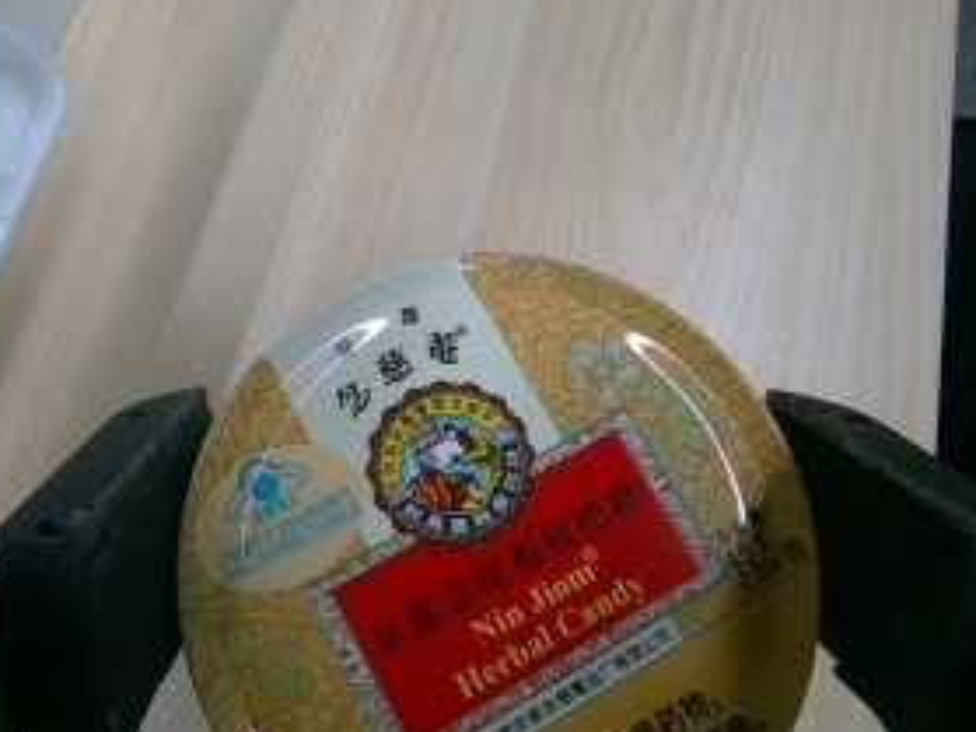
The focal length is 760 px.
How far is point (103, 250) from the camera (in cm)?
16.0
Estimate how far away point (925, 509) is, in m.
0.07
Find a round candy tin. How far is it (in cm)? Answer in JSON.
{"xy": [501, 555], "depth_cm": 7.7}
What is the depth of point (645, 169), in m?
0.17
